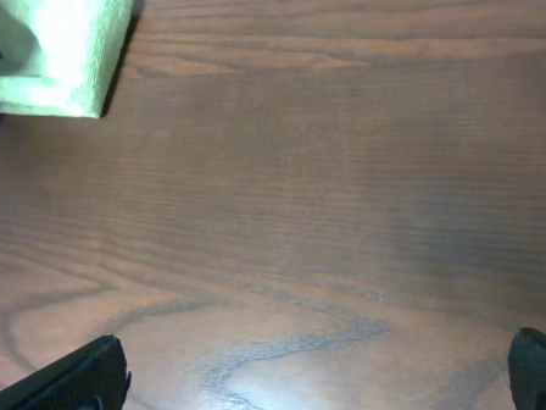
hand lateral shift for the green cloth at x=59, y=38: left by 218 millimeters
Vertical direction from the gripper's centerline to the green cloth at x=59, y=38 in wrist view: up
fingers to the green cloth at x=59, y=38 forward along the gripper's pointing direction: 300 millimeters
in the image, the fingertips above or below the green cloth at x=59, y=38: below
